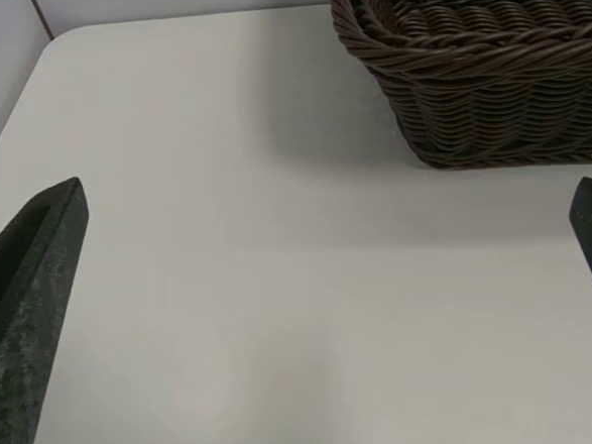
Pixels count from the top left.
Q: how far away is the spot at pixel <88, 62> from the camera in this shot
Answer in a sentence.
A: The spot at pixel <88, 62> is at a depth of 443 millimetres.
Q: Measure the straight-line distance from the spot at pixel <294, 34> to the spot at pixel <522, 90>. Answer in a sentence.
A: The segment joining the spot at pixel <294, 34> and the spot at pixel <522, 90> has a length of 201 millimetres.
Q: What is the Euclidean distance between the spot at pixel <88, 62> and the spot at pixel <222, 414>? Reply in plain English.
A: Straight-line distance, the spot at pixel <88, 62> to the spot at pixel <222, 414>: 281 millimetres.
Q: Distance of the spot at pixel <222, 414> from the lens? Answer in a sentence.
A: Relative to the camera, the spot at pixel <222, 414> sits at a depth of 270 millimetres.
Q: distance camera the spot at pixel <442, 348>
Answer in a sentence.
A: The spot at pixel <442, 348> has a depth from the camera of 276 millimetres.
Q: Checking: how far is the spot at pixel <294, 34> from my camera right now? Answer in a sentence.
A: The distance from the camera to the spot at pixel <294, 34> is 432 millimetres.
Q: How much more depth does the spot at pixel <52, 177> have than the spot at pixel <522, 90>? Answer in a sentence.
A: Along the viewing axis, the spot at pixel <52, 177> lies beyond the spot at pixel <522, 90> by 105 millimetres.
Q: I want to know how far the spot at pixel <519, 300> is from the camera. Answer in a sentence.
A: The range from the camera to the spot at pixel <519, 300> is 285 millimetres.
